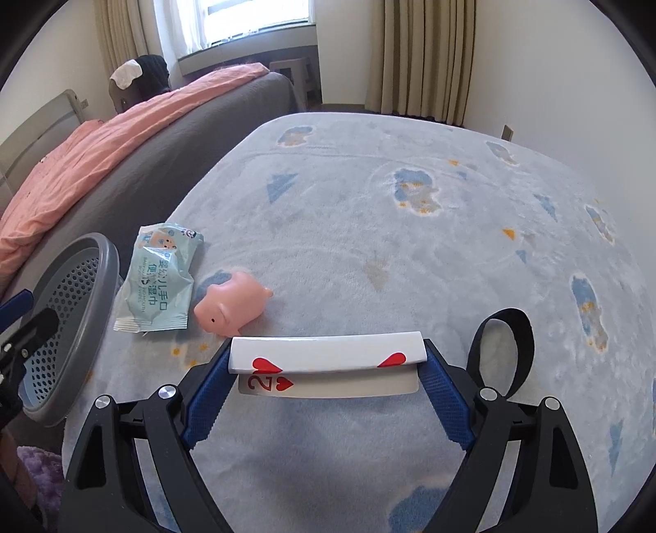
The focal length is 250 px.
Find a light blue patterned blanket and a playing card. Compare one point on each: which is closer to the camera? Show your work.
Light blue patterned blanket: pixel (374, 224), depth ≈ 21.4 cm
Playing card: pixel (349, 352), depth ≈ 10.2 cm
Compare the depths: 10.2 < 21.4
Closer: playing card
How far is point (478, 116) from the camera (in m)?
1.093
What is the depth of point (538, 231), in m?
0.202
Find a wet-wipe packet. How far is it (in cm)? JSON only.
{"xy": [153, 297], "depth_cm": 15.7}
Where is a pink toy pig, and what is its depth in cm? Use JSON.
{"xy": [235, 302], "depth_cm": 14.0}
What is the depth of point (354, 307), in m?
0.167
